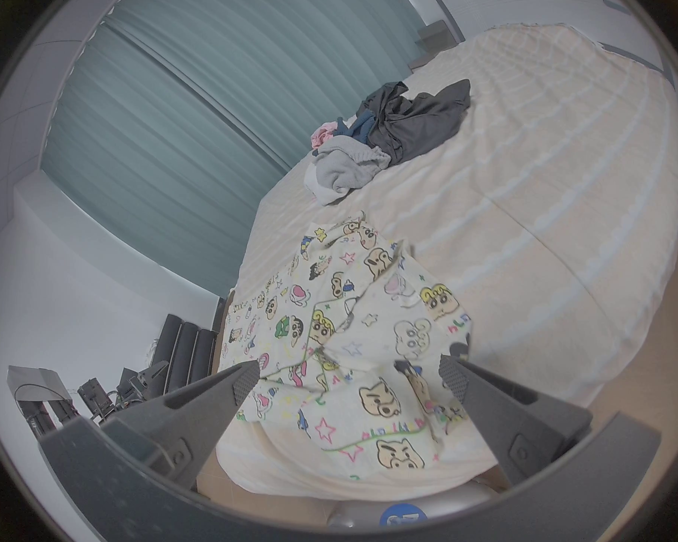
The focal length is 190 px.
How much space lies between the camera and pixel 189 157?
1153mm

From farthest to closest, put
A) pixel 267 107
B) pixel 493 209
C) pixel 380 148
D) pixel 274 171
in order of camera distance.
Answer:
pixel 274 171 → pixel 267 107 → pixel 380 148 → pixel 493 209

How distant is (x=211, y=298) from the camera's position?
6.589ft

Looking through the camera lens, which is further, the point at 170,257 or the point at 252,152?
the point at 170,257

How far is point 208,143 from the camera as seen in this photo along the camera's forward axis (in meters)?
1.138

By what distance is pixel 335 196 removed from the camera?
18.55 inches

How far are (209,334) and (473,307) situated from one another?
2235 mm

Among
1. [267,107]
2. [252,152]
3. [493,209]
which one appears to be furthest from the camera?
[252,152]

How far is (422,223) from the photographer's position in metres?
0.276

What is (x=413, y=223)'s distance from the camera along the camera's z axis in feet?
0.945

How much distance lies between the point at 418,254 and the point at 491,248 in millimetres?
95

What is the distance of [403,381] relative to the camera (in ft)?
0.560

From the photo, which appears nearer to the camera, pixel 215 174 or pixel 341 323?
pixel 341 323

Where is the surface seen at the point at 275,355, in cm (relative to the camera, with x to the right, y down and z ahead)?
(-11.5, 15.3, 32.6)

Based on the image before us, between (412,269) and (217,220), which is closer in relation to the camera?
(412,269)

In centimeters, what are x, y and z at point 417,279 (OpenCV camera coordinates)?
(9.9, 1.1, 23.2)

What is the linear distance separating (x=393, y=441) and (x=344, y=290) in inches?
8.32

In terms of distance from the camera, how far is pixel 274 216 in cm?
83.3

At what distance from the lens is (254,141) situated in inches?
47.69

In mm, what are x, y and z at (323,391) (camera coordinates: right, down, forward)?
(-21, 160, 234)

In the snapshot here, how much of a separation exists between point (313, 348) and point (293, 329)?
71 mm

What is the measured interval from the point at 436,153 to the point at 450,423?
0.443 meters

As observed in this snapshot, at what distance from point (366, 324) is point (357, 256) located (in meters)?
0.125
